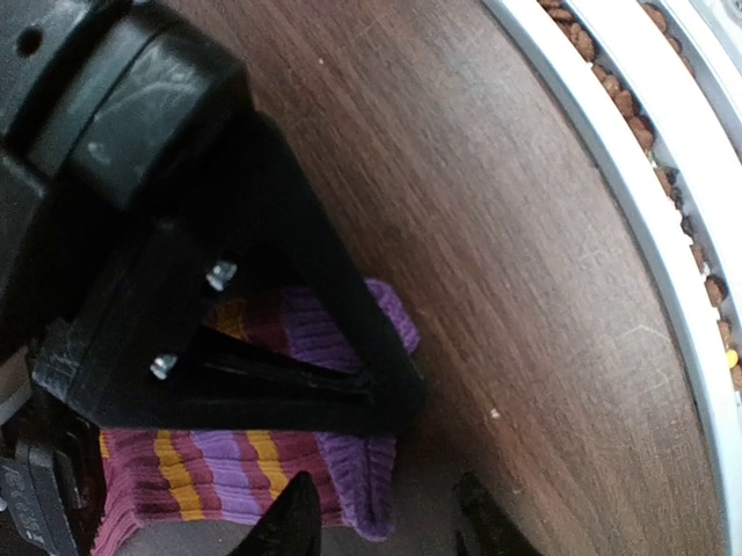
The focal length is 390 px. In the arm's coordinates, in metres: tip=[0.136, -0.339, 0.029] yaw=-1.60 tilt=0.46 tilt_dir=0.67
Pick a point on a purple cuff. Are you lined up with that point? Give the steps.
Purple cuff: pixel (362, 480)
Spot straight below the gripper: (403, 460)
Gap right in the image ≈ -0.010 m
Gap up in the image ≈ -0.005 m
Image right, in the arm's axes = (cos(yaw), sin(yaw)) = (cos(-1.60), sin(-1.60)) = (-0.029, -1.000)
Image up, in the arm's axes = (-sin(yaw), cos(yaw)) = (1.000, -0.029)
Move = gap right × image right + gap up × image up = -0.010 × (-0.029, -1.000) + (-0.005) × (1.000, -0.029) = (-0.005, 0.010) m
Target = tip + move = (0.136, -0.339) + (-0.005, 0.010) = (0.131, -0.329) m
Distance to move = √((-0.005)² + 0.010²) = 0.011 m
Lined up (within 0.02 m)? 0.011 < 0.02, so yes
